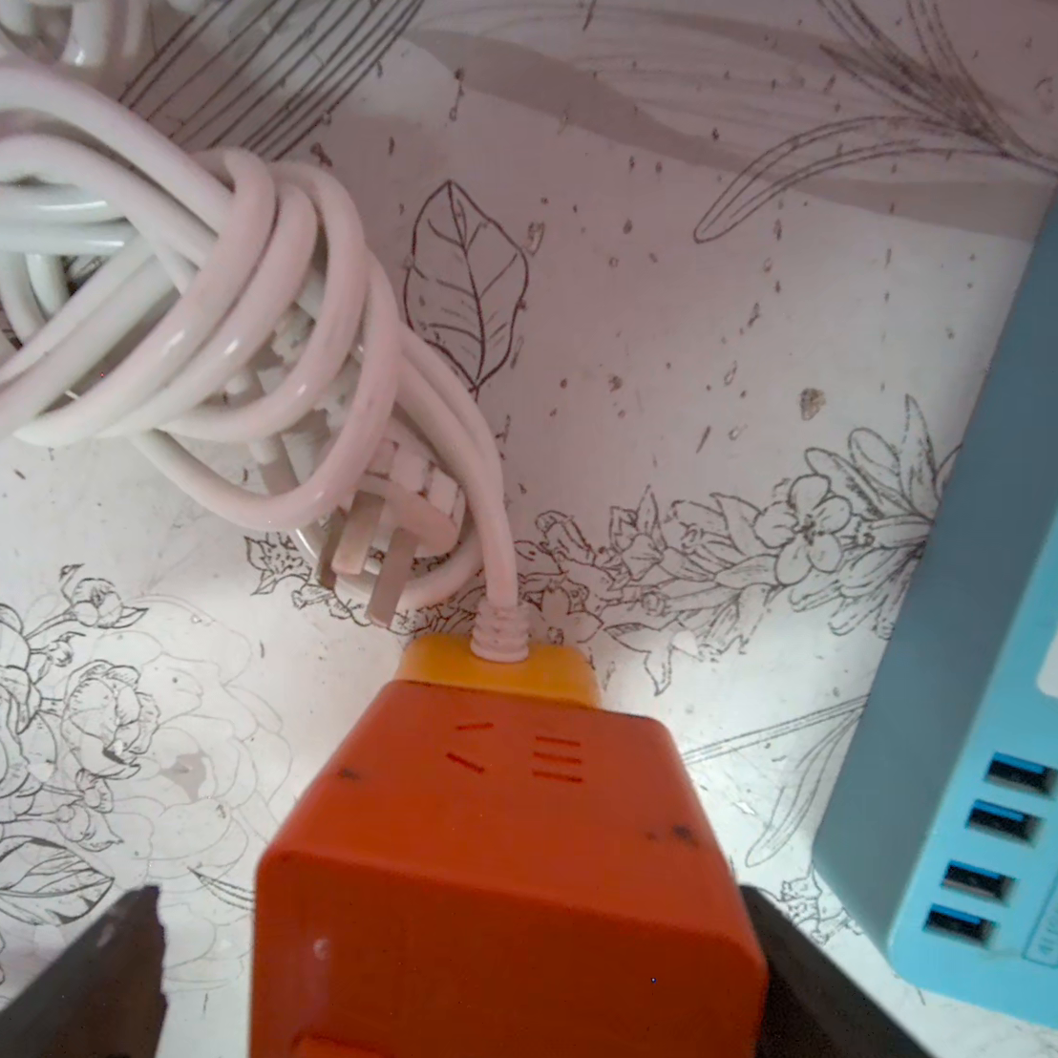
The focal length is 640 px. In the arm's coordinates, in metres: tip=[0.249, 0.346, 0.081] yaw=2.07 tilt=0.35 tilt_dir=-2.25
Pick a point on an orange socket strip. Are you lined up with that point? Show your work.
Orange socket strip: at (512, 976)
Spot straight below the gripper: (438, 928)
Error right in the picture ≈ 0.011 m
Error up in the picture ≈ 0.010 m (measured parallel to the ground, though from here the point appears below the landing spot)
Picture right, in the arm's axes = (cos(yaw), sin(yaw)) = (cos(2.07), sin(2.07)) = (-0.479, 0.878)
Picture up, in the arm's axes = (-sin(yaw), cos(yaw)) = (-0.878, -0.479)
Move = error right * picture right + error up * picture up = 0.011 * (-0.479, 0.878) + 0.010 * (-0.878, -0.479) = (-0.014, 0.005) m
New position = tip + move = (0.249, 0.346) + (-0.014, 0.005) = (0.235, 0.351) m
Distance to move = sqrt((-0.014)^2 + 0.005^2) = 0.015 m
Lined up (within 0.02 m)? 0.015 < 0.02, so yes
